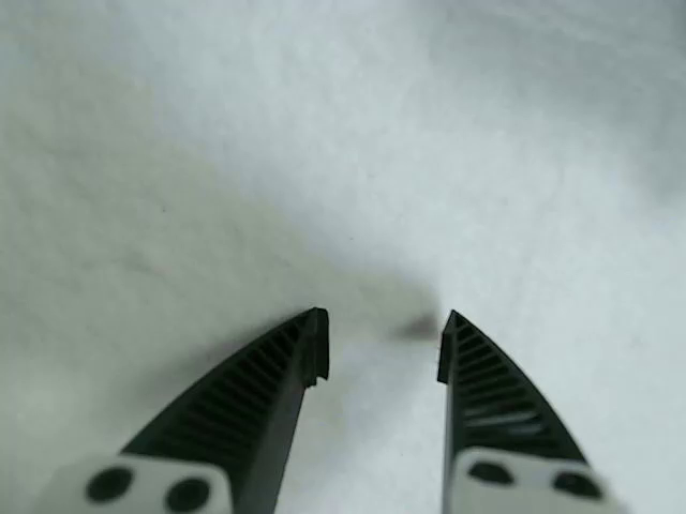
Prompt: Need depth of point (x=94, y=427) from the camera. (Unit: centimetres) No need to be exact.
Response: 12 cm

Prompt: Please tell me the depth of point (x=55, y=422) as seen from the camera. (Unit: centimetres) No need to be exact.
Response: 12 cm

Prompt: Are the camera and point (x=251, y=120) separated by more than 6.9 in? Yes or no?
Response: no

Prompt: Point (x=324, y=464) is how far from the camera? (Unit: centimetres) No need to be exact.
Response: 13 cm

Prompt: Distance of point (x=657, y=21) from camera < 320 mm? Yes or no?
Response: yes

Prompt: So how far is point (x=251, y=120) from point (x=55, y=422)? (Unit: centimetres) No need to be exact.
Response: 9 cm

